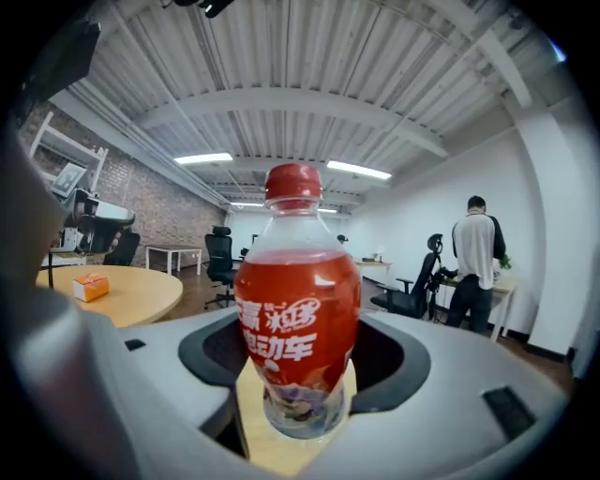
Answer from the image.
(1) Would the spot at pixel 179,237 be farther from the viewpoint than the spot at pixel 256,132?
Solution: Yes
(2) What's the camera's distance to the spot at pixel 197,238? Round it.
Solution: 3.7 m or so.
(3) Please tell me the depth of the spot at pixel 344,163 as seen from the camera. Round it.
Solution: I'd say 2.0 m.
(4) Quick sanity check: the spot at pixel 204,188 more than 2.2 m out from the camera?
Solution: Yes
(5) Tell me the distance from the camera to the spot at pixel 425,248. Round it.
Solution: Roughly 2.1 m.
